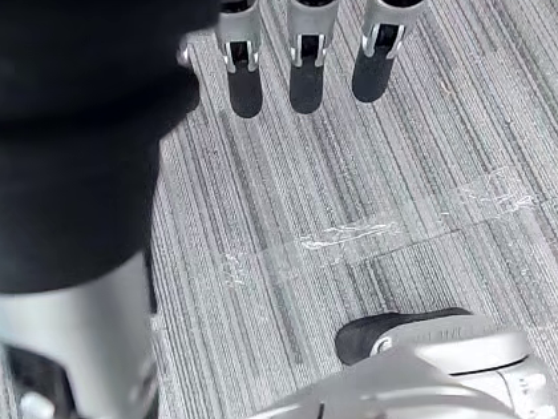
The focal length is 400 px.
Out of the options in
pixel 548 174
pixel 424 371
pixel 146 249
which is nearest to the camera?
pixel 146 249

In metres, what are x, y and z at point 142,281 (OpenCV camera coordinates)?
(-0.029, 0.015, 0.083)

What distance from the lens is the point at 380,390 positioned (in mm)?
150

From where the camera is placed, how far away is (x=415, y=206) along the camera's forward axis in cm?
57.9

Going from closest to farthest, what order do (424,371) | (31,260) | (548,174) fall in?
(31,260), (424,371), (548,174)

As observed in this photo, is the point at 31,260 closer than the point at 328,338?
Yes

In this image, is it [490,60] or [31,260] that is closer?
[31,260]

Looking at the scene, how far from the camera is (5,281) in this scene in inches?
2.45

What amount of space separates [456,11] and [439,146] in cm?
21.2

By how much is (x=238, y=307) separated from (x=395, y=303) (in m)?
0.226

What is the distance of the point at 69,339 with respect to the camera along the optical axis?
0.073 metres

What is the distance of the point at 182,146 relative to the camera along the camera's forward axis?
675 mm

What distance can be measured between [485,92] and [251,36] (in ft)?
1.793

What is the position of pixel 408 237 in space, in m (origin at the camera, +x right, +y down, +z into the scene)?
(0.179, 0.038, 0.575)

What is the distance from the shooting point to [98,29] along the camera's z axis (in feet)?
0.147

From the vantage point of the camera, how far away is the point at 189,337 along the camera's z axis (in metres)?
0.621

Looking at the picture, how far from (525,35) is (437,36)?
0.380 ft

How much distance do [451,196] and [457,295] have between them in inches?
5.29

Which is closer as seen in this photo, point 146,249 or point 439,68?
point 146,249

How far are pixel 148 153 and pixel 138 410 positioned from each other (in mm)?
69

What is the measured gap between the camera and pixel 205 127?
671mm

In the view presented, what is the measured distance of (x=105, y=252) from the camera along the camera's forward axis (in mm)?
65

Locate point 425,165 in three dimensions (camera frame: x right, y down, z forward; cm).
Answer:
(20.7, -6.3, 58.5)
